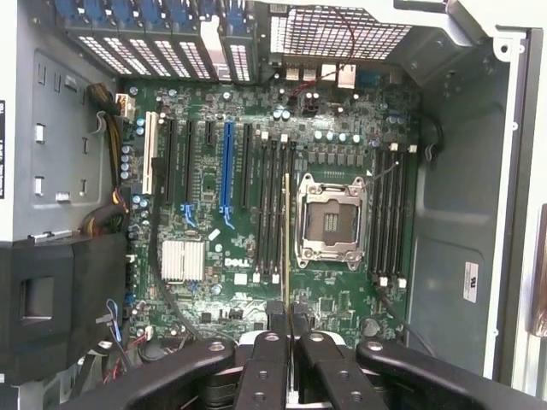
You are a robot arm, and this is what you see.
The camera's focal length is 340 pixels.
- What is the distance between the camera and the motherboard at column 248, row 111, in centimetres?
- It's 36.5 centimetres away.
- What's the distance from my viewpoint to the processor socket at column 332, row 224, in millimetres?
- 368 millimetres or so.
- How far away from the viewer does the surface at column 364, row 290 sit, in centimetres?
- The depth is 37.5 centimetres.
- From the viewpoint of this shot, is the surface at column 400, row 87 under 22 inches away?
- Yes
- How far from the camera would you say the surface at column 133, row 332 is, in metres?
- About 0.373 metres.
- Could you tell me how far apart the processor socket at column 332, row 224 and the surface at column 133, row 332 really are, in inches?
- It's about 9.9 inches.
